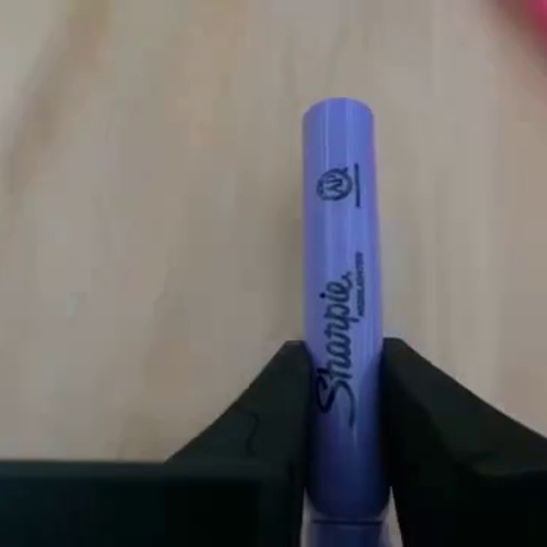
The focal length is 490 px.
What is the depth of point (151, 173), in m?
0.143
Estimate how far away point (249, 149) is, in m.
0.149
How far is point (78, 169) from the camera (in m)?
0.141
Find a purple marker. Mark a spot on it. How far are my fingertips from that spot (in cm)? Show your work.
Where the fingertips would meet: at (335, 358), depth ≈ 10.9 cm
Purple marker: at (341, 260), depth ≈ 9.9 cm
Ahead = object depth − fingertip depth = 9.9 − 10.9 = -1.0 cm
Right of the fingertips ≈ 0.0 cm
Down from the fingertips ≈ -2.1 cm
Straight-line distance = √(ahead² + right² + down²) = √((-1.0)² + 0.0² + (-2.1)²) = 2.3 cm
